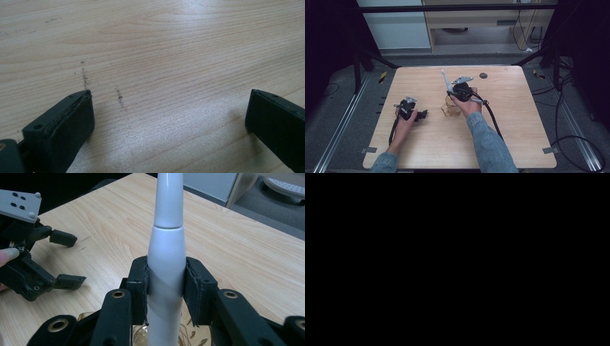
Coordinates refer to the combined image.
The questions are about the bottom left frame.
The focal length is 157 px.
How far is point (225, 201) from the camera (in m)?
1.247
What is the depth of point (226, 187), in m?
1.181
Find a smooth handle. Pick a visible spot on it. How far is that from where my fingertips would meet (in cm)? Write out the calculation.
Where the fingertips would meet: at (164, 271), depth ≈ 11.2 cm
Smooth handle: at (166, 262), depth ≈ 8.8 cm
Forward = object depth - fingertip depth = 8.8 - 11.2 = -2.4 cm
Right of the fingertips ≈ -0.1 cm
Down from the fingertips ≈ -0.7 cm
Total distance = sqrt(forward^2 + right^2 + down^2) = sqrt((-2.4)^2 + (-0.1)^2 + (-0.7)^2) = 2.5 cm
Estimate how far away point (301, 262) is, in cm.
26.0
